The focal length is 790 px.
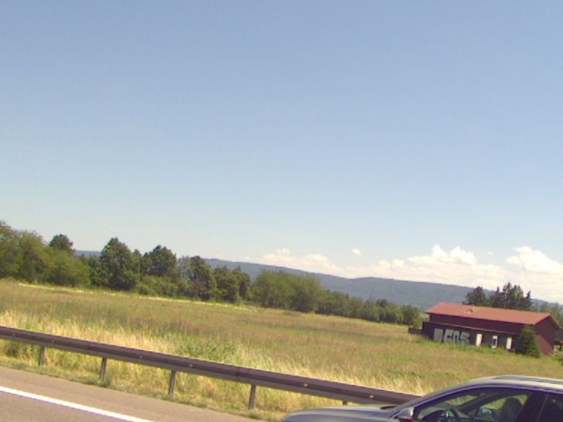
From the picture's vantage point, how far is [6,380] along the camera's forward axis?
48.9ft

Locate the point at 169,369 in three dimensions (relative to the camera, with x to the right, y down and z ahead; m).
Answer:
(-2.24, 3.04, 15.53)

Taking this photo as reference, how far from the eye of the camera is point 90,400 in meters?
13.3

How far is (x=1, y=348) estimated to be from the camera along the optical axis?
21622mm

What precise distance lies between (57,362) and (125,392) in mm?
5665

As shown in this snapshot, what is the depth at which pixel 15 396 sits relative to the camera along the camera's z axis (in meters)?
12.5

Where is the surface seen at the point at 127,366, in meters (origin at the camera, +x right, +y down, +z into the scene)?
(-3.81, 3.70, 19.29)

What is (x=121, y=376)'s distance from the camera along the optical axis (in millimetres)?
19144

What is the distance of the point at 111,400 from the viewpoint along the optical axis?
13.8 metres

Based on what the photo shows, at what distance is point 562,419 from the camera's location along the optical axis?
7045mm

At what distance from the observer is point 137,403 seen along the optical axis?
13912 mm

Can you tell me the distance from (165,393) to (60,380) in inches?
85.4

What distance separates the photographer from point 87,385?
15.8 m

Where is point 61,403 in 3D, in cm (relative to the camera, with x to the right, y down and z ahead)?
(-351, 293, 1236)
